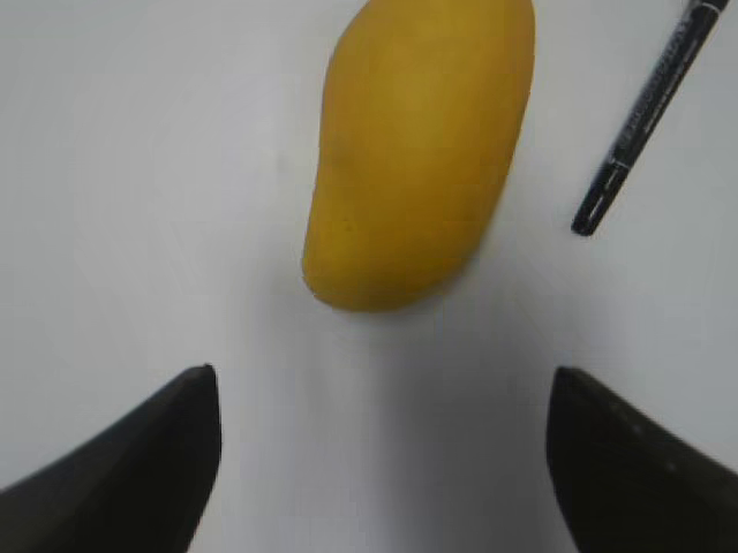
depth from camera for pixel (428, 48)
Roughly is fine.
16 centimeters.
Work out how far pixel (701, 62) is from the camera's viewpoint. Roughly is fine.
21 centimeters.
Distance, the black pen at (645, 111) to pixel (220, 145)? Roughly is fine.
16 centimeters.
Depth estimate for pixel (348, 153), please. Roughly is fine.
17 centimeters.
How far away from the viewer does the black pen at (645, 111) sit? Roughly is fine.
20 centimeters.
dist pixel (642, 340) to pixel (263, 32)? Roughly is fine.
18 centimeters.
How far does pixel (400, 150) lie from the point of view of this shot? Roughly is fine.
16 centimeters.
